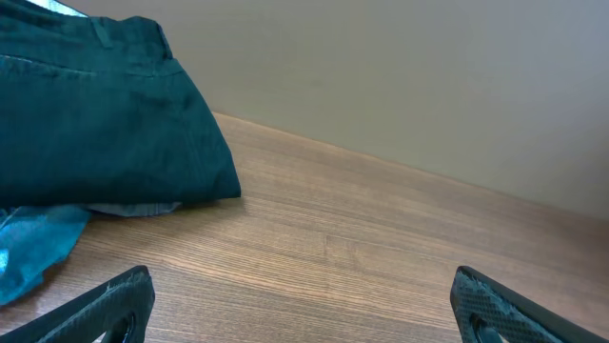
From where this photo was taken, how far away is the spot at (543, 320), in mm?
It's roughly 62 millimetres from the lens.

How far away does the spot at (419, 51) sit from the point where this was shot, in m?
0.530 metres or so.

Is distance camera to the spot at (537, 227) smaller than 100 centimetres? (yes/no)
Yes

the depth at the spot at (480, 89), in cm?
Close to 56.1 centimetres.

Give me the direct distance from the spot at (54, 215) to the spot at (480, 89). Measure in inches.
About 25.2 inches apart.

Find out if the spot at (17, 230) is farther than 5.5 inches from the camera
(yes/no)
Yes

